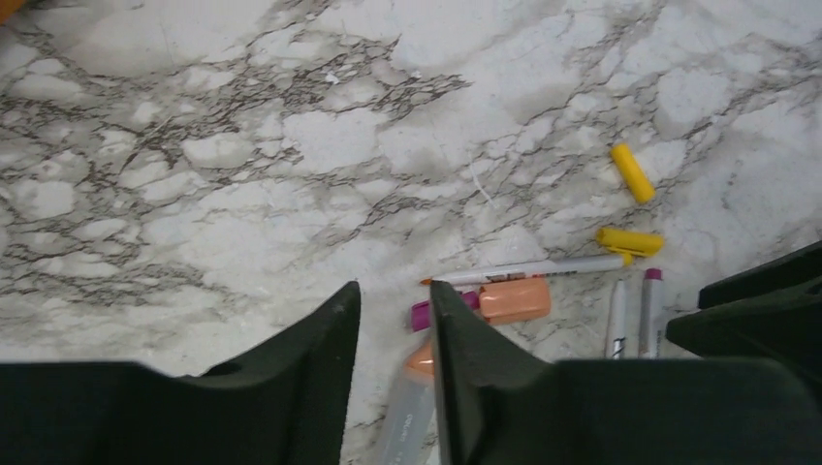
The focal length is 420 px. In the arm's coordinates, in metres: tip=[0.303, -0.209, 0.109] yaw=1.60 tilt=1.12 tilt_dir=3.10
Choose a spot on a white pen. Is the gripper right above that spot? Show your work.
White pen: pixel (609, 262)
Where the gripper would land: (375, 310)
Gap right in the image ~ 0.144 m
Gap up in the image ~ 0.029 m
Image right, in the arm's axes = (cos(yaw), sin(yaw)) = (cos(1.60), sin(1.60)) = (-0.029, 1.000)
Image up, in the arm's axes = (-sin(yaw), cos(yaw)) = (-1.000, -0.029)
Move = gap right * image right + gap up * image up = 0.144 * (-0.029, 1.000) + 0.029 * (-1.000, -0.029) = (-0.033, 0.143) m
Goal = tip + move = (0.303, -0.209) + (-0.033, 0.143) = (0.270, -0.066) m
Distance to move = sqrt((-0.033)**2 + 0.143**2) = 0.147 m
Lined up (within 0.02 m)? 0.147 >= 0.02, so no
